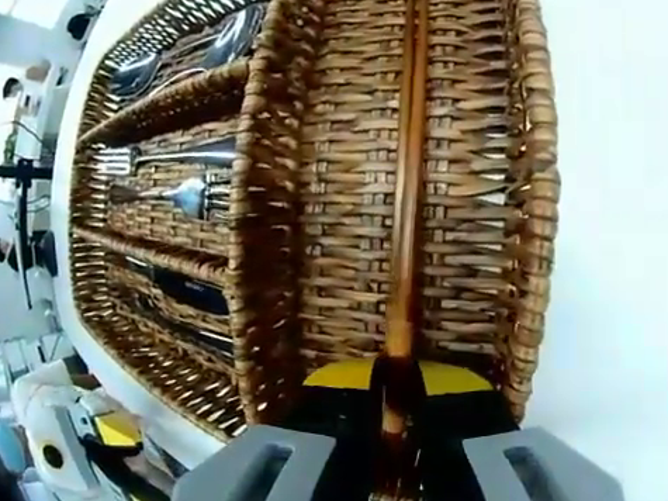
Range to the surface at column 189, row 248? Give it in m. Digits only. 0.173
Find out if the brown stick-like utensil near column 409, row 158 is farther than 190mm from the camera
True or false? False
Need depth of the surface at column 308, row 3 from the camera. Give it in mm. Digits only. 107
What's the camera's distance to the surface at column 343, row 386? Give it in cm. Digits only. 8.6
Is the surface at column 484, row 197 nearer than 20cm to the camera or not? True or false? True
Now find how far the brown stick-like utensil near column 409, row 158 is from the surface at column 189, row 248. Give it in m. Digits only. 0.142
